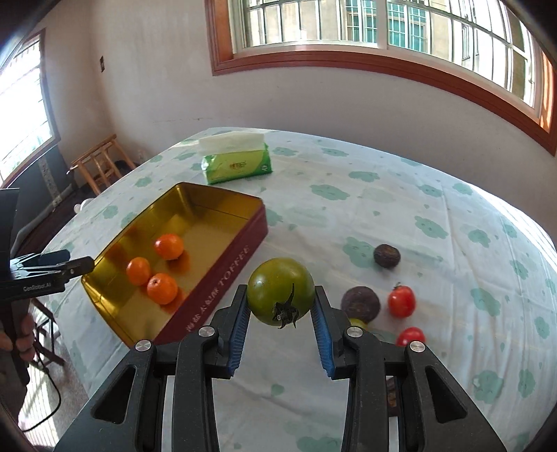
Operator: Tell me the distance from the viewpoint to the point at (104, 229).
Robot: 13.4 in
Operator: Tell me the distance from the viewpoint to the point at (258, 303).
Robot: 3.9 in
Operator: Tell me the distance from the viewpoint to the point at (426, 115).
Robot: 20.0 in
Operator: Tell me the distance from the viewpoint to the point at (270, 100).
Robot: 31.2 in
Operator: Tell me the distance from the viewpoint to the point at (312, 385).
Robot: 6.3 in
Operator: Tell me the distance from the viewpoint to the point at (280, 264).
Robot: 4.1 in
